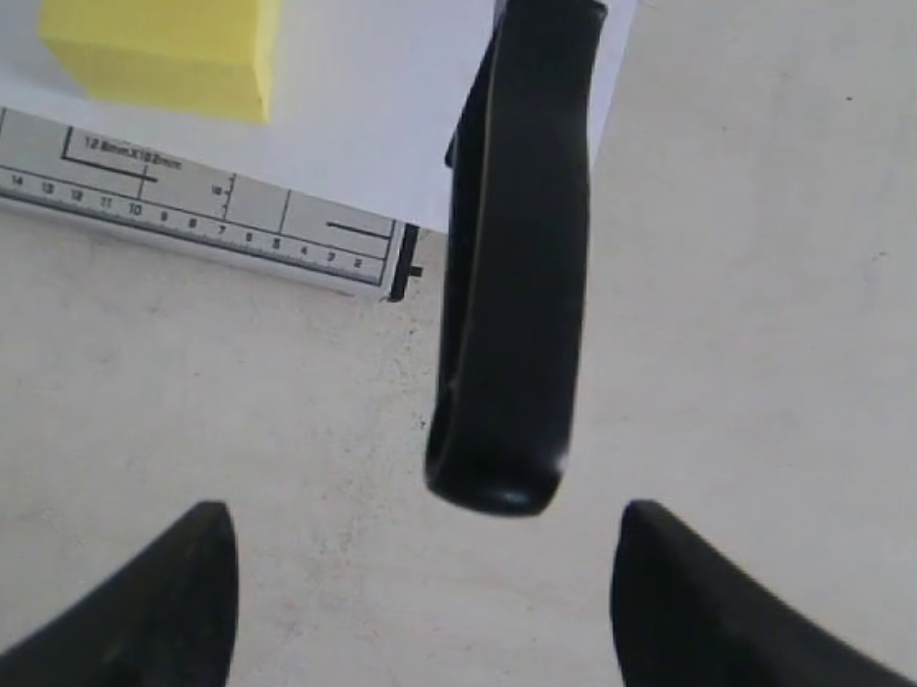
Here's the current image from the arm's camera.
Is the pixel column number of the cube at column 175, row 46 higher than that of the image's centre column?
no

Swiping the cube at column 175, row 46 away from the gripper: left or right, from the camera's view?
left

